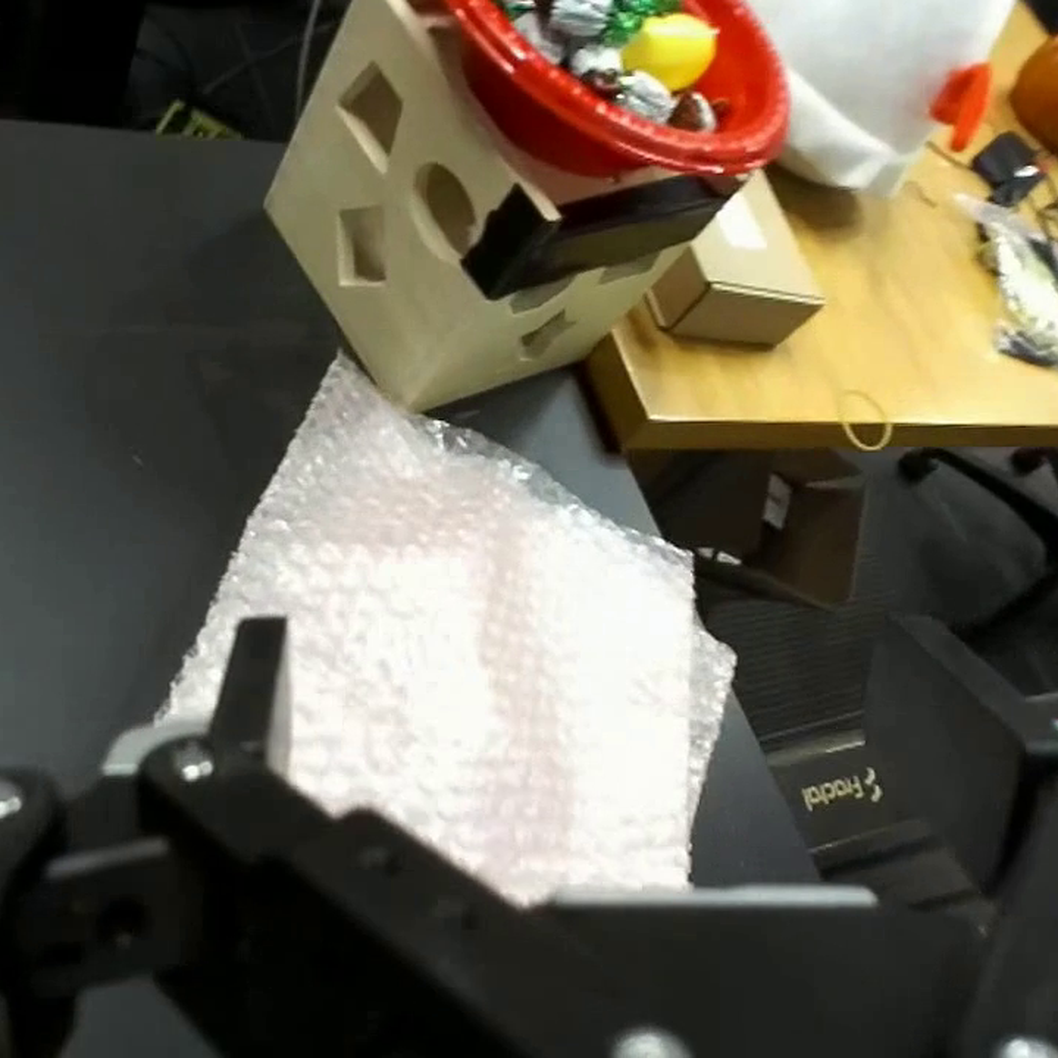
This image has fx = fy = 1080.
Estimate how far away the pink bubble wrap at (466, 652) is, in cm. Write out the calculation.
Real size ≈ 23.8 cm
Endpoints: (243, 534), (704, 778)
Size in pixels = √((704 - 243)² + (778 - 534)²) = 522 px
Depth = focal length · real size / size in pixels = 1080 · 23.8 / 522 = 49.2 cm
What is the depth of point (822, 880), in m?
0.54
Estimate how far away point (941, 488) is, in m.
1.97
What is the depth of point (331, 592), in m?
0.46
